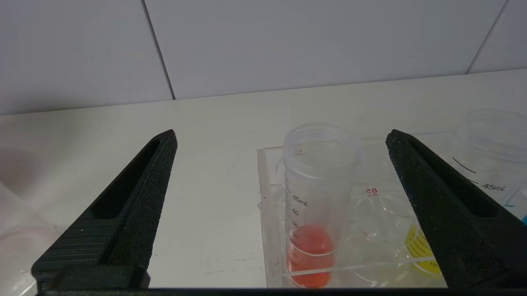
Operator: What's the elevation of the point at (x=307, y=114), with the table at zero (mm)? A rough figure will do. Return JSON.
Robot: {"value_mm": 0}
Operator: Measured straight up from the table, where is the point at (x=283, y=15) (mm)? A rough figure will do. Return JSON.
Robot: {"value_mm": 94}
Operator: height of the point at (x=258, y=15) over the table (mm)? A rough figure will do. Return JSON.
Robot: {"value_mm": 96}
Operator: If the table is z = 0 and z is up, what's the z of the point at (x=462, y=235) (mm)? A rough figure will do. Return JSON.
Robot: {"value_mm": 132}
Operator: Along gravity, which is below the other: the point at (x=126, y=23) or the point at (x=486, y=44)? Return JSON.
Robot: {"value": "point at (x=486, y=44)"}
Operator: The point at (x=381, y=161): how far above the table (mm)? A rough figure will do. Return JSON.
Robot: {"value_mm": 0}
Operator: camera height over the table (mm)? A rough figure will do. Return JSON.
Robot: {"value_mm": 203}
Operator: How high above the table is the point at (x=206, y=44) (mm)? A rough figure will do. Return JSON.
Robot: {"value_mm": 69}
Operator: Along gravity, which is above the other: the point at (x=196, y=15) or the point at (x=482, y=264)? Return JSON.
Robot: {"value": "point at (x=482, y=264)"}
